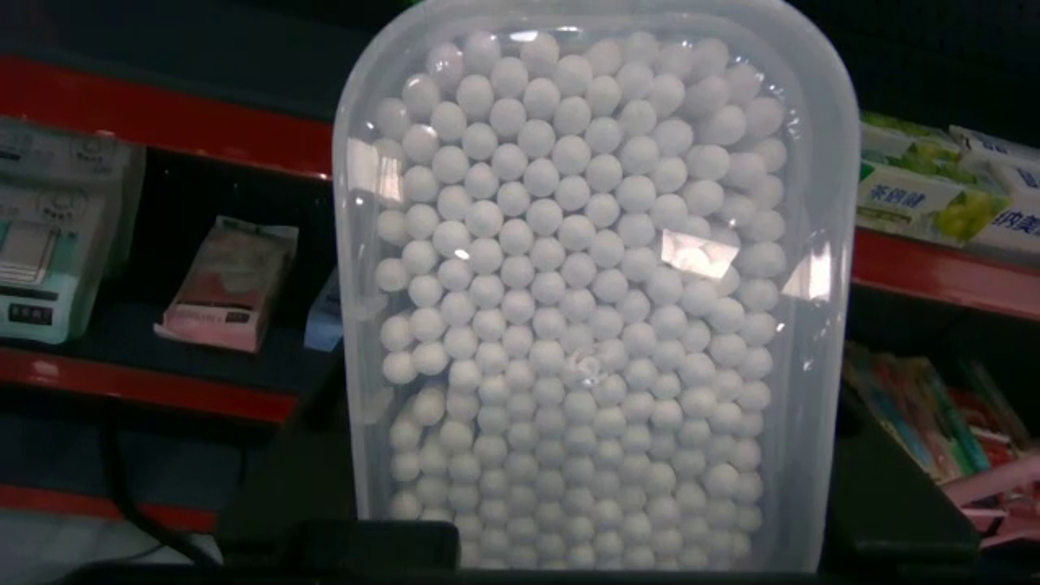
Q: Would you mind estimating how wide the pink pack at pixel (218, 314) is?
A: Around 12.3 cm
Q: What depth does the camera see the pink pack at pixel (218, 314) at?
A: Around 67.5 cm
